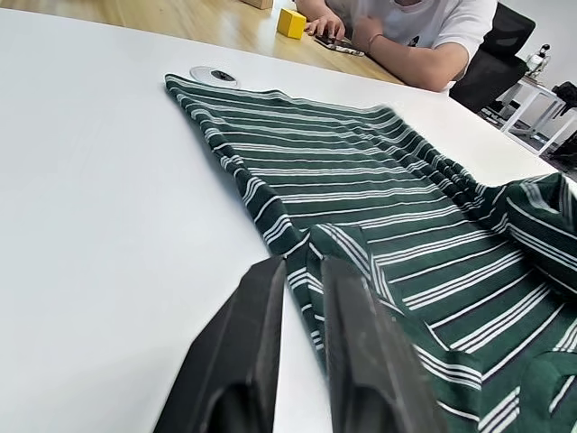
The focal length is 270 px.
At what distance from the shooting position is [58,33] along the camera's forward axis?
0.279 m

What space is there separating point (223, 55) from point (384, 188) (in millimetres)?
294

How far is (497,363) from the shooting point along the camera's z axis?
17.7 cm

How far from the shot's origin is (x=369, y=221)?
0.786 ft

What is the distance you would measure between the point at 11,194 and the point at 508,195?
398 mm

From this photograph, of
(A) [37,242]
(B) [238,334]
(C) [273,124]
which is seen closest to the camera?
(B) [238,334]

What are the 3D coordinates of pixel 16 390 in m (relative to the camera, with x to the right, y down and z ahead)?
(-0.107, 0.060, 0.102)

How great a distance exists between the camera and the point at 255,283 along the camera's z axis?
3.00 inches

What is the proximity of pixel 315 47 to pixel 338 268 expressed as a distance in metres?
0.756

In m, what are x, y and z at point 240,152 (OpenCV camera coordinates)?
(-0.049, -0.074, 0.248)

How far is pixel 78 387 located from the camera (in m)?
0.110

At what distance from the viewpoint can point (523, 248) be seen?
269 millimetres

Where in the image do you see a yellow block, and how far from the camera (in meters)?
[290,23], 0.645 meters

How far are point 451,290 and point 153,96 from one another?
0.313m

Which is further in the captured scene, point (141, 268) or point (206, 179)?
point (206, 179)

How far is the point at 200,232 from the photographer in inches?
7.10

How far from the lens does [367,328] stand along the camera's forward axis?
0.062 m

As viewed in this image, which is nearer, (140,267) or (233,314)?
(233,314)
